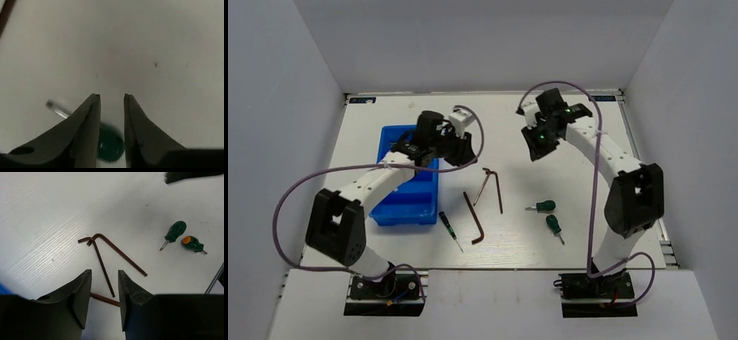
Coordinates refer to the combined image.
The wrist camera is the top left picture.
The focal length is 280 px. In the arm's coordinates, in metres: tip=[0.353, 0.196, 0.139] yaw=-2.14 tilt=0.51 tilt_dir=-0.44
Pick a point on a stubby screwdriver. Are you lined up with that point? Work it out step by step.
Stubby screwdriver: at (109, 146)
Where the gripper would land: (126, 38)
Gap right in the picture ≈ -0.015 m
Gap up in the picture ≈ -0.109 m
Picture right, in the arm's axes = (cos(yaw), sin(yaw)) = (cos(-2.14), sin(-2.14)) = (-0.539, -0.842)
Picture up, in the arm's axes = (-sin(yaw), cos(yaw)) = (0.842, -0.539)
Move = gap right × picture right + gap up × picture up = -0.015 × (-0.539, -0.842) + (-0.109) × (0.842, -0.539) = (-0.084, 0.071) m
New position = tip + move = (0.353, 0.196) + (-0.084, 0.071) = (0.269, 0.267) m
Length of the move = √((-0.084)² + 0.071²) = 0.110 m
Lined up (within 0.02 m)? 0.110 ≥ 0.02, so no
